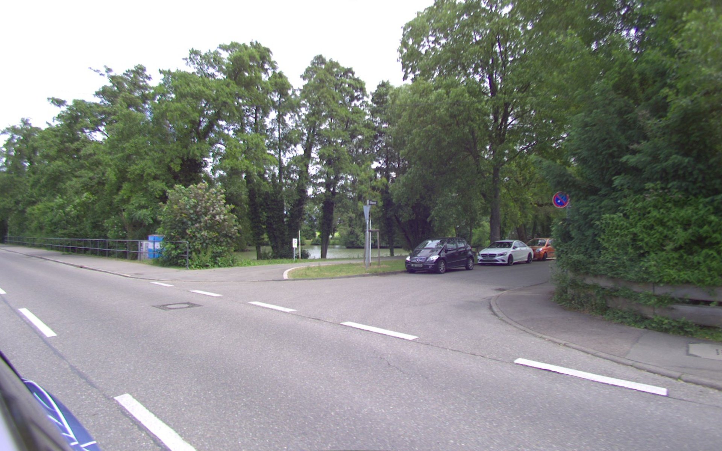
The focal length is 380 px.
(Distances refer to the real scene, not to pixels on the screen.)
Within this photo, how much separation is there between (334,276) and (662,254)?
34.8 feet

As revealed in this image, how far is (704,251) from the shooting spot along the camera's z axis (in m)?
5.76

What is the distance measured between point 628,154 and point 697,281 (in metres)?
2.37

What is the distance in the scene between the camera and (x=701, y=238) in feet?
19.3

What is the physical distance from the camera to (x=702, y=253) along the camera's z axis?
5.73m

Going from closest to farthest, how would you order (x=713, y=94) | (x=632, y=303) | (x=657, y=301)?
(x=713, y=94)
(x=657, y=301)
(x=632, y=303)

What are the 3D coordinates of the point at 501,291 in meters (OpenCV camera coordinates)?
(4.09, 1.83, 10.50)

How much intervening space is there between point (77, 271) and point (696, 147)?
825 inches

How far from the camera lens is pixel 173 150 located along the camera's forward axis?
22.0 meters

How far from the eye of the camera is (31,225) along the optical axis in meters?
43.8

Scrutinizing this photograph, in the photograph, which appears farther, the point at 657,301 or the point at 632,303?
the point at 632,303

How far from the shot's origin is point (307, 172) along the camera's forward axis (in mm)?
31028

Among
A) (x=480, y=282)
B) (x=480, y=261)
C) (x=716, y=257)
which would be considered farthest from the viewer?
(x=480, y=261)

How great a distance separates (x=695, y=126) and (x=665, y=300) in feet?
8.67

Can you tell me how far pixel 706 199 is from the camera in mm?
5683

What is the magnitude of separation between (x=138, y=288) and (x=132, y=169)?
46.5 feet

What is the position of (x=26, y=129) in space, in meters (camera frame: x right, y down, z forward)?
(-41.34, -11.64, 47.23)

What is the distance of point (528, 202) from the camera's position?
2701 cm

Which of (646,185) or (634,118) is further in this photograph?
(634,118)

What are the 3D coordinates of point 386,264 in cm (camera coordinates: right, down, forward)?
(168, 218, 2067)

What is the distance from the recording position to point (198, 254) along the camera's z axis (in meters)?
17.5

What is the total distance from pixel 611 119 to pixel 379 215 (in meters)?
38.6

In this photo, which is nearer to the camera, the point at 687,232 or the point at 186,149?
the point at 687,232
